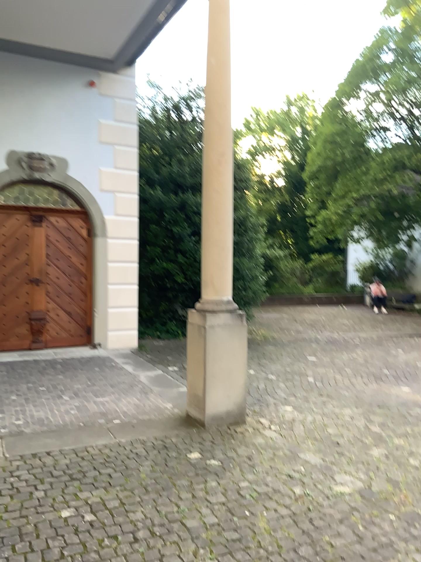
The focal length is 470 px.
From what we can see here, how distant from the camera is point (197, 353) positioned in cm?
406

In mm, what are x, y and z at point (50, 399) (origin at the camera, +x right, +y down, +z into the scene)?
(-1475, 1155, 4344)

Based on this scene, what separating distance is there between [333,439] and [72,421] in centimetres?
206

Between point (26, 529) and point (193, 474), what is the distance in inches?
39.4

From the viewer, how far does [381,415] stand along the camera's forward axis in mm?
4020

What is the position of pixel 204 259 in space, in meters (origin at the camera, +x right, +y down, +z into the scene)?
(-0.05, -0.14, 4.11)

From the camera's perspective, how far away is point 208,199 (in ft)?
13.3

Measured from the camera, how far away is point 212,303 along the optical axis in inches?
162

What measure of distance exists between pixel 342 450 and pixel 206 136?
2.72m

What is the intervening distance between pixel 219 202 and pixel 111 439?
212cm

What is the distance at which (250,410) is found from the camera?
4152 millimetres

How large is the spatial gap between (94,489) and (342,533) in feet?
4.53

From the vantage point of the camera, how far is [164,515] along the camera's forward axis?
2.44 metres

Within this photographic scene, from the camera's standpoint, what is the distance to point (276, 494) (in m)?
2.68

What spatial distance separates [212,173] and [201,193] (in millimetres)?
195

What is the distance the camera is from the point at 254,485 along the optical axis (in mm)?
2781

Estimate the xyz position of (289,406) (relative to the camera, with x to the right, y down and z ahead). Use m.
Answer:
(0.72, 1.19, 4.25)

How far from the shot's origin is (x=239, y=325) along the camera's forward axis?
4305mm
